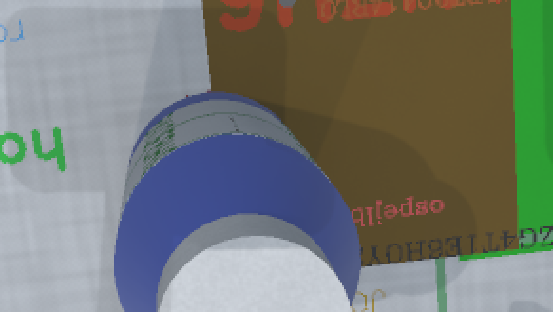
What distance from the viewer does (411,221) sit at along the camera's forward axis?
25.4 centimetres

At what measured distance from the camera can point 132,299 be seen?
0.166 meters

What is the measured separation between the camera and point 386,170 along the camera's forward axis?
250mm

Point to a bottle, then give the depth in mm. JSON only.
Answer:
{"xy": [236, 257], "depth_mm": 140}

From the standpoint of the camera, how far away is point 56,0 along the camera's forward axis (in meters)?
0.232

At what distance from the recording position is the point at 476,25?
0.246m

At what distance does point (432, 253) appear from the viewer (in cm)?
25.6

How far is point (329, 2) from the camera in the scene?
0.240 metres

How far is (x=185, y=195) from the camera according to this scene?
161 millimetres
